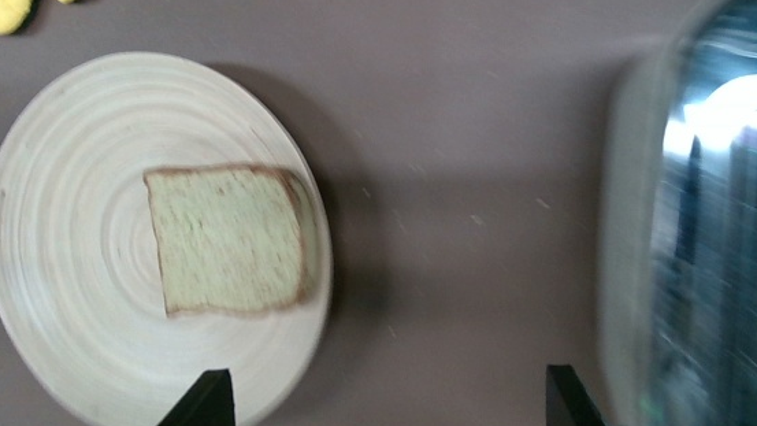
Q1. Which is closest to the gripper fingers — the toast or the plate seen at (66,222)?
A1. toast

